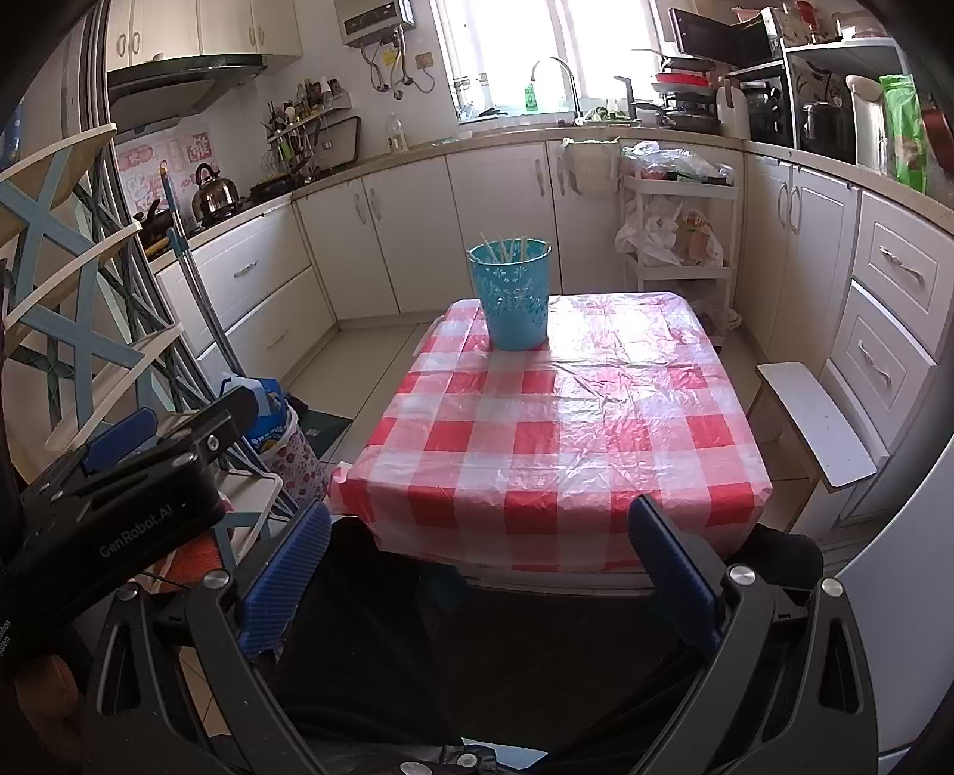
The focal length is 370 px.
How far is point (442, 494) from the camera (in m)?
0.395
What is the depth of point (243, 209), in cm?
131.9
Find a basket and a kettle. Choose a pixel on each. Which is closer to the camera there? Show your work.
Basket: at (511, 289), depth ≈ 52.6 cm
Kettle: at (216, 200), depth ≈ 114.7 cm
Depths: 52.6 < 114.7
Closer: basket
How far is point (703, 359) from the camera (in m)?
0.496
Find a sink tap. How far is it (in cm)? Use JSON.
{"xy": [578, 111], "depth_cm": 122.3}
